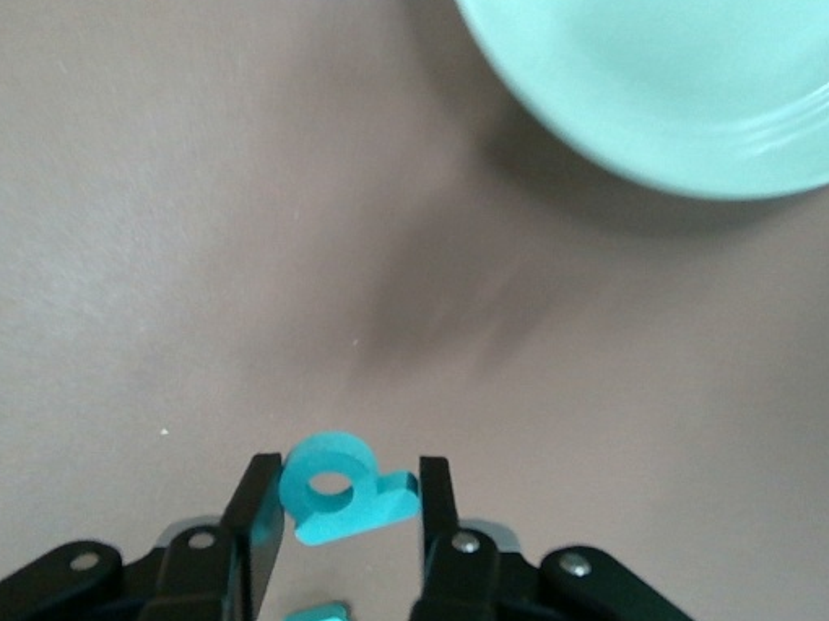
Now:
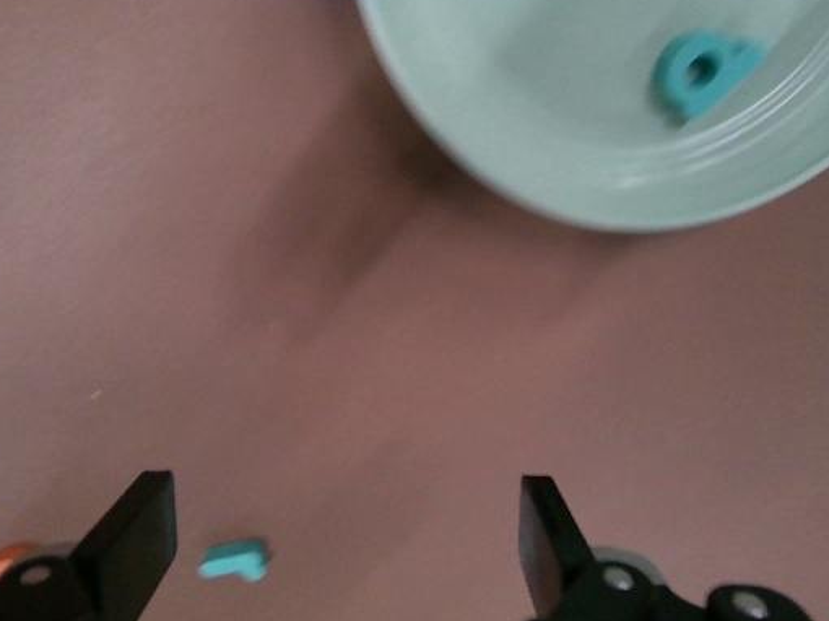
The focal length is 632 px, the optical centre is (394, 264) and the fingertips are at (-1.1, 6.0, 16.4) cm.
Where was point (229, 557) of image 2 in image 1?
out of view
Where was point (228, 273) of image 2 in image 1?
[306, 285]
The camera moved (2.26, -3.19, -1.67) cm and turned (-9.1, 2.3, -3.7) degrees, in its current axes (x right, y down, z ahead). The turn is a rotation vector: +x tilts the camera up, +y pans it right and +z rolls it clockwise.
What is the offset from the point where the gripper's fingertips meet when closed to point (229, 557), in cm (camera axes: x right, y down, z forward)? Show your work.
Match in image 1: out of view, so can't triangulate
Depth ≈ 26.7 cm
Right of the camera = (x − centre x) × depth / focal length = (229 − 394) × 26.7 / 632 = -7.0 cm
Down from the camera = (y − centre y) × depth / focal length = (557 − 264) × 26.7 / 632 = 12.4 cm
From the fingertips = (right, down, depth) − fingertips = (-7.0, 12.4, 26.7) − (-1.1, 6.0, 16.4) = (-5.9, 6.4, 10.3) cm
Between the fingers? no
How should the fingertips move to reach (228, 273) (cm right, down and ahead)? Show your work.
Match in image 1: (306, 285)
Lens distortion: small
With the camera's turn undone = (306, 285) rotated by (9.1, -2.3, 3.7) degrees = (281, 177)
Parallax in y = 177 − 273 = -96 px
Pixels from centre = 177 − 264 = -87 px
Depth = (focal length × move down − pixels from centre × move ahead) / parallax = (632 × (-3.19) − (-87) × (-1.67)) / (-96) = (-2016.08 − 145.29) / (-96) = -2161.37 / (-96) = 22.5 cm
Right of the camera = (x − centre x) × depth / focal length = (228 − 394) × 22.5 / 632 = -5.9 cm
Down from the camera = (y − centre y) × depth / focal length = (273 − 264) × 22.5 / 632 = 0.3 cm
From the fingertips = (right, down, depth) − fingertips = (-5.9, 0.3, 22.5) − (-1.1, 6.0, 16.4) = (-4.8, -5.7, 6.1) cm
Between the fingers? no
